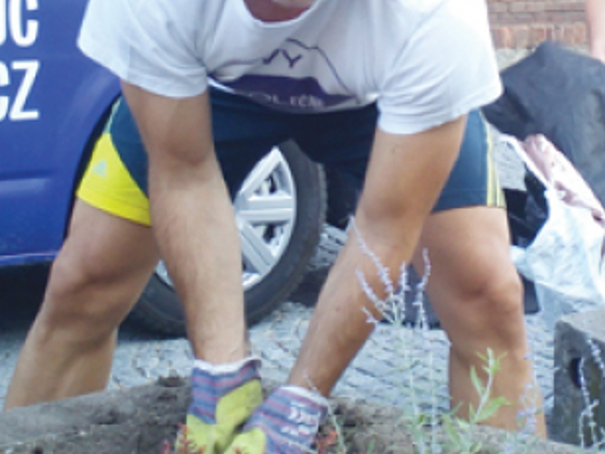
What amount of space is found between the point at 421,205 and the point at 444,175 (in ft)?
0.24

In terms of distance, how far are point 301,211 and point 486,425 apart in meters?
1.93

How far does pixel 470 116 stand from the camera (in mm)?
2929

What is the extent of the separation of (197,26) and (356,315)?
0.56 m

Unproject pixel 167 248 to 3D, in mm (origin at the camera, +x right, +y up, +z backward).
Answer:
(-234, -37, -2595)

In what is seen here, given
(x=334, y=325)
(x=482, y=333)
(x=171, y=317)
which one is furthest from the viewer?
(x=171, y=317)

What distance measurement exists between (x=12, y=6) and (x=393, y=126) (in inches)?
69.3

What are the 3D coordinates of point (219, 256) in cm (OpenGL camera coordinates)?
(-14, -5, -256)

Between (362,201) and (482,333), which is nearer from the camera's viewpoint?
(362,201)

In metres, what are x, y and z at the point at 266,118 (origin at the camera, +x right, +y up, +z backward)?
(-0.07, 0.22, -2.94)

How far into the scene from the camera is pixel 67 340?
3.06 metres

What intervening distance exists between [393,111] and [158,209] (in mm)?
477

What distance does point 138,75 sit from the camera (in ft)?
8.30

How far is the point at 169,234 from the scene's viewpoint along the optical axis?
8.52ft

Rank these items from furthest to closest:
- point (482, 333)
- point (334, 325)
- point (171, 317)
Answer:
point (171, 317), point (482, 333), point (334, 325)

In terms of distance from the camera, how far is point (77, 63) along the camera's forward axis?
405 centimetres

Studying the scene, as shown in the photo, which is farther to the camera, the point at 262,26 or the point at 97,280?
the point at 97,280

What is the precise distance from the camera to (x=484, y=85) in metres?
2.48

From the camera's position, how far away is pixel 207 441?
2.27 m

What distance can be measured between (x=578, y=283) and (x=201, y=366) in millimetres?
2321

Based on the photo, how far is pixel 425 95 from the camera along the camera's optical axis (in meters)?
2.40

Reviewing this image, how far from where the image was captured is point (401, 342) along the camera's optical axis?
206 cm

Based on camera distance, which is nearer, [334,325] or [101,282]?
[334,325]
